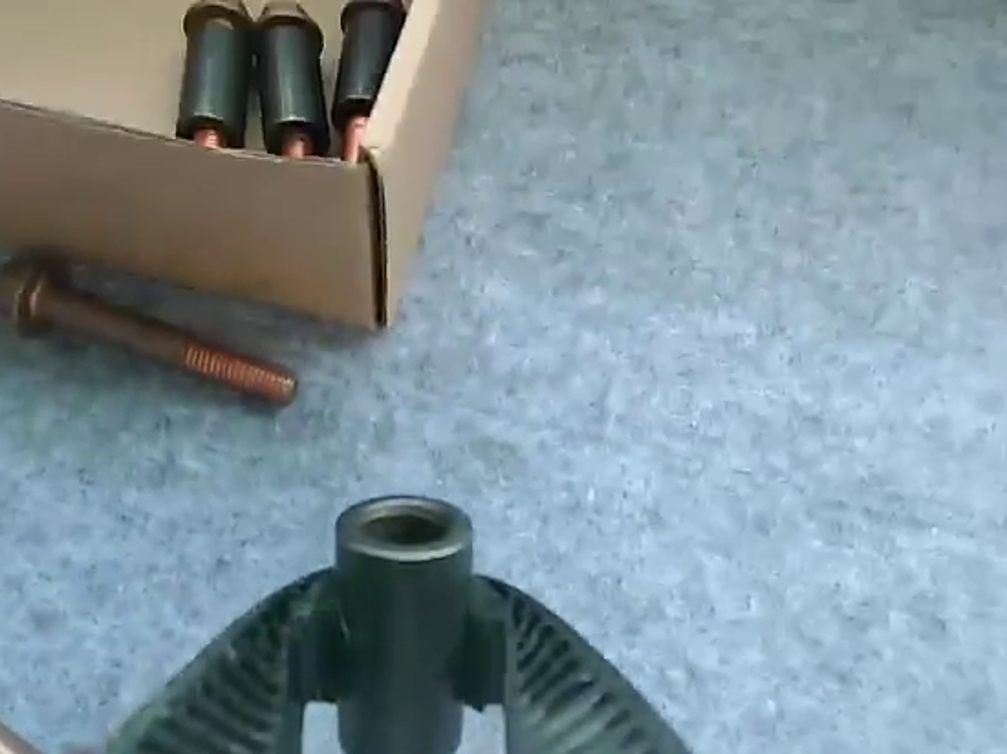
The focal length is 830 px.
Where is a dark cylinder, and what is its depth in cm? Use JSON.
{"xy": [403, 548], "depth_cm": 10.7}
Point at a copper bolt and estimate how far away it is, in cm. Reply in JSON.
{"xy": [37, 297], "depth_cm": 20.4}
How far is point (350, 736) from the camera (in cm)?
11.6
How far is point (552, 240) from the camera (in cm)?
22.8
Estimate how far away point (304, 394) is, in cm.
20.5
